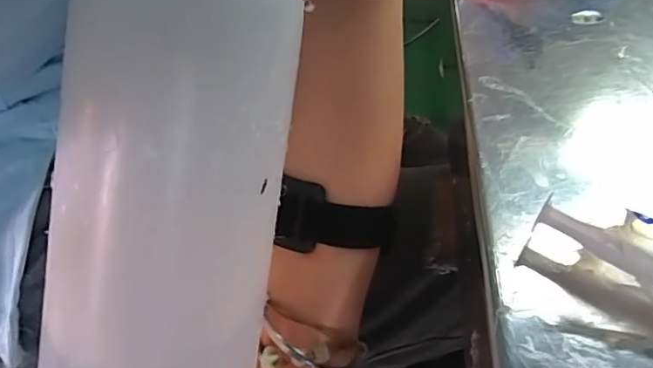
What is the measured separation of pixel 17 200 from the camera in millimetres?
277

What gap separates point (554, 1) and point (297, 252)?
26.1 cm

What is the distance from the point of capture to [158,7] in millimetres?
196

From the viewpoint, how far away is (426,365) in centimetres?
37.7

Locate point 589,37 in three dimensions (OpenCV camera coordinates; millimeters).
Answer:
(167, -92, 314)

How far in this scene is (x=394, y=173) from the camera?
0.269 meters

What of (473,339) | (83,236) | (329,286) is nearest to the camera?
(473,339)

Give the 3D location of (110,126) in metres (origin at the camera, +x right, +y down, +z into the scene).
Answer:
(-0.082, -0.022, 0.204)

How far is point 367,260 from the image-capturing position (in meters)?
0.265

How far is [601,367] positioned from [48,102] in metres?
0.273

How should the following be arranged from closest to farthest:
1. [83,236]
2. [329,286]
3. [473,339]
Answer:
[473,339], [83,236], [329,286]

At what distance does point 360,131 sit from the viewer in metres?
0.252

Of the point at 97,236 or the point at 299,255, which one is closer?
the point at 97,236

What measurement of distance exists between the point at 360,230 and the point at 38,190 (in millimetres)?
168

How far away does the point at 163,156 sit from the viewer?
21.0 centimetres

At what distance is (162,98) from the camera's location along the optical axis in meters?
0.205

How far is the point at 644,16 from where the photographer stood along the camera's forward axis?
35.6 cm

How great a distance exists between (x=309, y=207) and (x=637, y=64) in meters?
0.209

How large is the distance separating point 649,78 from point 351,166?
0.592 feet

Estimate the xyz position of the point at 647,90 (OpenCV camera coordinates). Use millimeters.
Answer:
(176, -51, 271)

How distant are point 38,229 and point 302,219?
0.447 ft

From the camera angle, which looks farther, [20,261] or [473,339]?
[20,261]

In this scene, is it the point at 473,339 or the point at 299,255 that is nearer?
the point at 473,339
